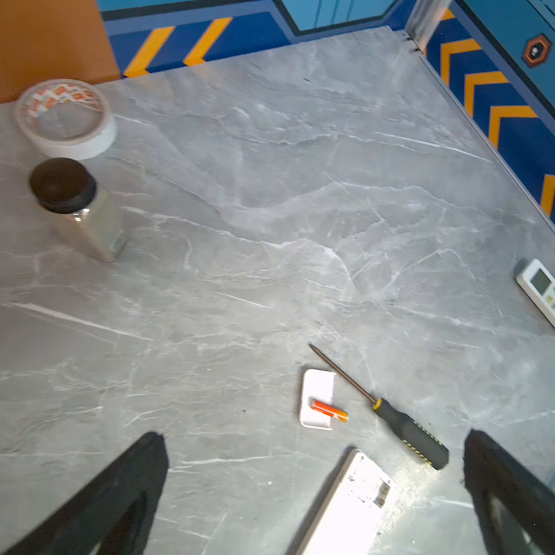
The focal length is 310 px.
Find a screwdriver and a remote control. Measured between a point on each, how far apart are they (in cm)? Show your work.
Screwdriver: at (402, 428), depth ~ 34.4 cm
Remote control: at (356, 500), depth ~ 31.3 cm
Difference in the image plane ~ 7.6 cm
Depth difference = 34.4 - 31.3 = 3.1 cm
Total distance = sqrt(difference in the image plane**2 + depth difference**2) = sqrt(7.6**2 + 3.1**2) = 8.2 cm
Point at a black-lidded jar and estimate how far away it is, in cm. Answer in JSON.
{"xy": [80, 212], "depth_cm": 26.1}
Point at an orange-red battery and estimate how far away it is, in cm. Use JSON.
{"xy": [329, 410], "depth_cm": 33.8}
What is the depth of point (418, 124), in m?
0.548
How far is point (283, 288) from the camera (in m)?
0.382
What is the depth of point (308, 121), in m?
0.483
